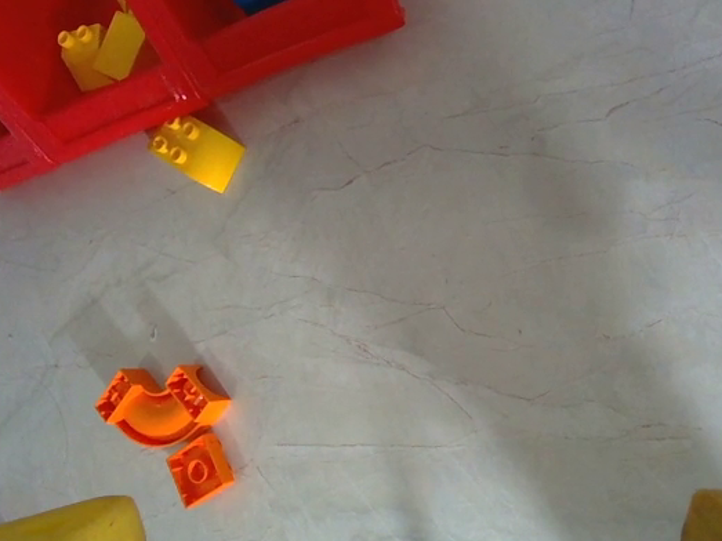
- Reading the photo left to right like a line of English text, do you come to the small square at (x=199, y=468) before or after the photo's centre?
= before
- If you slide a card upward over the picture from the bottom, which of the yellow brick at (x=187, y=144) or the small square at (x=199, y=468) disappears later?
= the yellow brick
